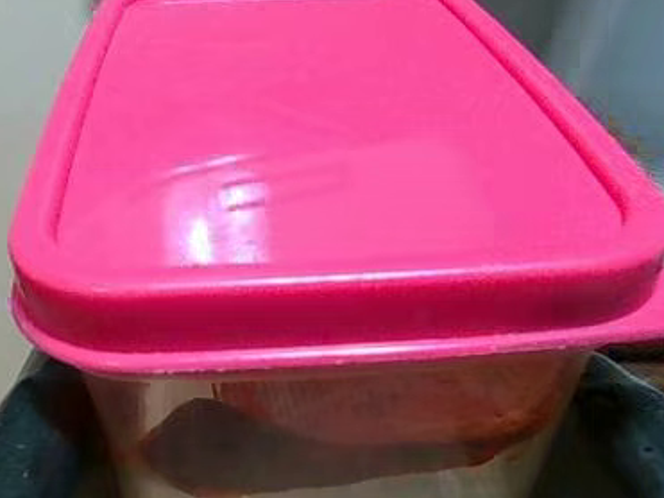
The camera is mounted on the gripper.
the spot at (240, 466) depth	8 cm
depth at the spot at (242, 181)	8 cm
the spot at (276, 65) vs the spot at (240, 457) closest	The spot at (240, 457)
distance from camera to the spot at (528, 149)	8 cm
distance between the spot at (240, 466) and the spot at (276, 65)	5 cm
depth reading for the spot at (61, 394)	7 cm
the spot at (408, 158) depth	8 cm
